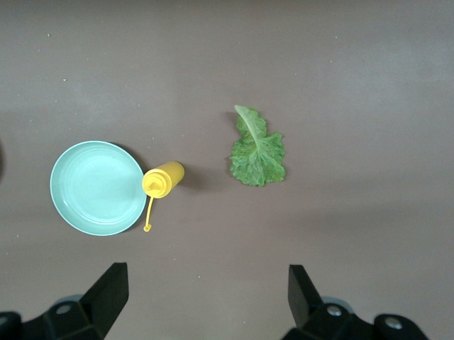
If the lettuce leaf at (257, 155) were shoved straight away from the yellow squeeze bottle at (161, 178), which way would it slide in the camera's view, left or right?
right
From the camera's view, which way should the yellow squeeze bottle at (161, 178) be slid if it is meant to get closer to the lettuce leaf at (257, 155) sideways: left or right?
right
